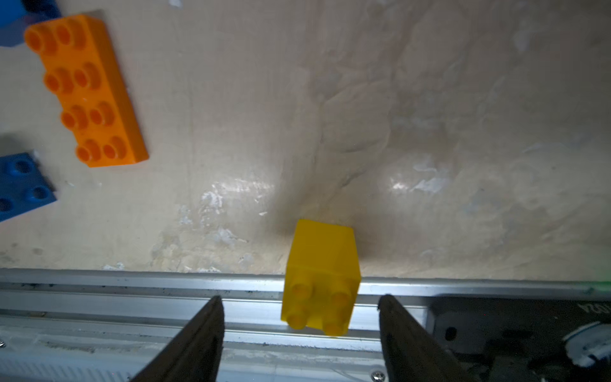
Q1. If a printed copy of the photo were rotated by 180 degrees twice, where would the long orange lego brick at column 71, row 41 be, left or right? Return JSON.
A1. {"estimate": "left"}

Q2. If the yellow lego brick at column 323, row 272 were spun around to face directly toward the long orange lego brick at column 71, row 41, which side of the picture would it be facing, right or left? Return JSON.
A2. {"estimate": "left"}

